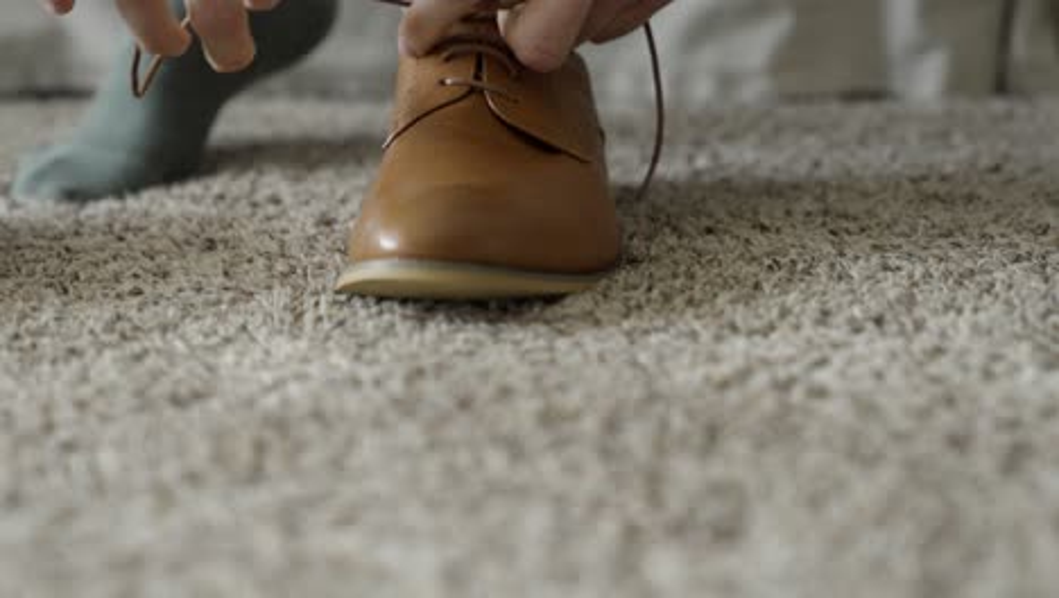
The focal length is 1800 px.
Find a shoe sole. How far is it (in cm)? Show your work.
Position in the image: (455, 282)
Opposite edges: (340, 279), (605, 277)
Size in the image = √((605 - 340)² + (279 - 277)²) = 265 px
Physical size ≈ 10.0 cm
Distance = focal length · physical size / size in the image = 1800 · 10.0 / 265 = 67.9 cm
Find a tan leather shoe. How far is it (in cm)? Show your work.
Position in the image: (487, 184)
Opposite edges: (388, 295), (584, 66)
Size in the image = √((584 - 388)² + (295 - 66)²) = 301 px
Physical size ≈ 11.9 cm
Distance = focal length · physical size / size in the image = 1800 · 11.9 / 301 = 71.2 cm
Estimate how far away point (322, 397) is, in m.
0.617
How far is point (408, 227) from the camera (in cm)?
68.1
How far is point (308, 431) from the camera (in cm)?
59.8
